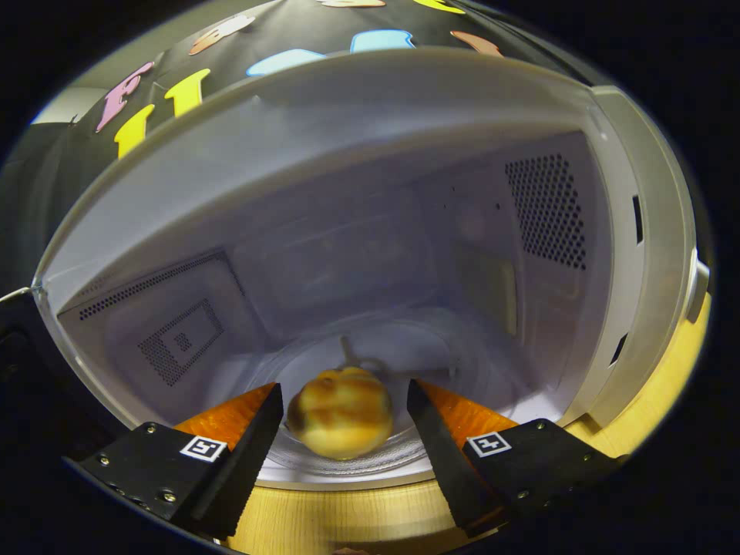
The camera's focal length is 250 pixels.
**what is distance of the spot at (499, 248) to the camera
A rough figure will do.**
It's roughly 16 cm from the lens.

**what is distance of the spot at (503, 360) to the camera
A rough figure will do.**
It's roughly 18 cm from the lens.

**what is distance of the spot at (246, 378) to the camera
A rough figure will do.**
It's roughly 23 cm from the lens.

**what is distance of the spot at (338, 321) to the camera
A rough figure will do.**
It's roughly 31 cm from the lens.

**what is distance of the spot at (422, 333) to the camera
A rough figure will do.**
It's roughly 25 cm from the lens.

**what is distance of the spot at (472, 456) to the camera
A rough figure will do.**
It's roughly 6 cm from the lens.

